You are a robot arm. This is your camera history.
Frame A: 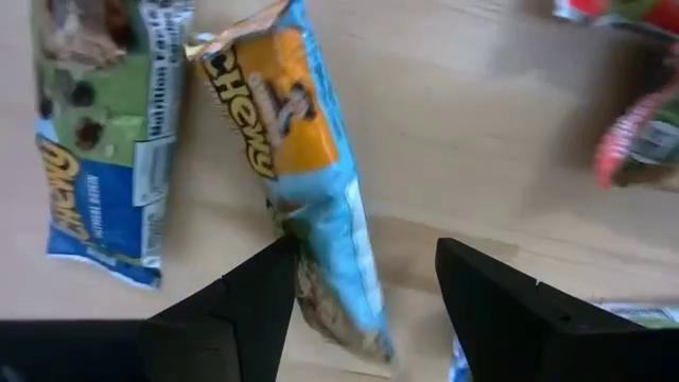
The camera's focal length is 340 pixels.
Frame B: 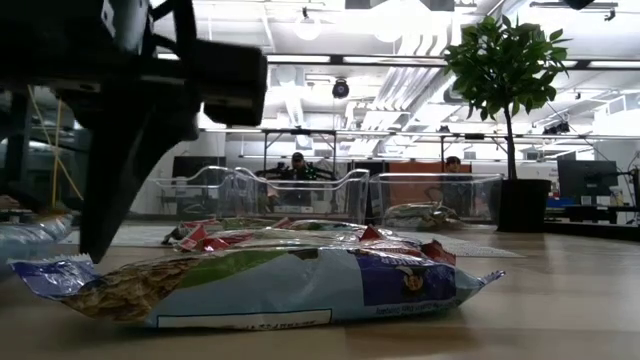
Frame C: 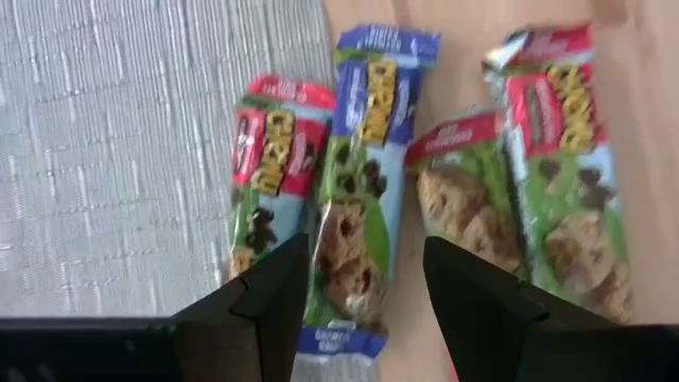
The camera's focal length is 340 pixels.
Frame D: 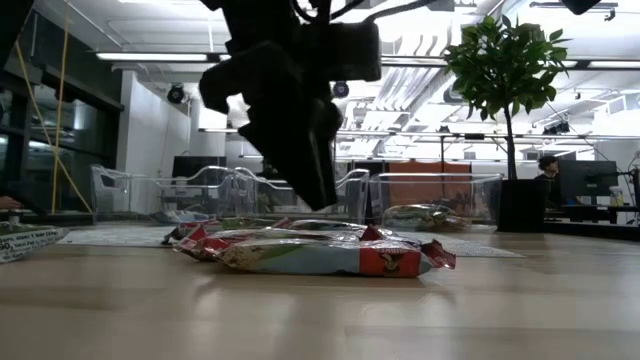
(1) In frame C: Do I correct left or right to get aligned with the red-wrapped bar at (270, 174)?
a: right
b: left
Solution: b
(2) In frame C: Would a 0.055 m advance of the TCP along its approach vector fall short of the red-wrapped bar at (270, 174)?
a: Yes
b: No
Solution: b
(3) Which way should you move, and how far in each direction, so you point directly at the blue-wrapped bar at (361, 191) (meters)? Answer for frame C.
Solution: 0.003 m left, 0.013 m up
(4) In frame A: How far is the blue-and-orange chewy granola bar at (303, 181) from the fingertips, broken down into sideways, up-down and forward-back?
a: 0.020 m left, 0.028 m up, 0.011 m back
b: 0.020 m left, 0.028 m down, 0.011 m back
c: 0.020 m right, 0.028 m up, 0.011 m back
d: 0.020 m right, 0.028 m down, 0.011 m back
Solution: a
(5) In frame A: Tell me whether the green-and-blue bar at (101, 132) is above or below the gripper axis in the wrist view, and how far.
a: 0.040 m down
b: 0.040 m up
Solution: b
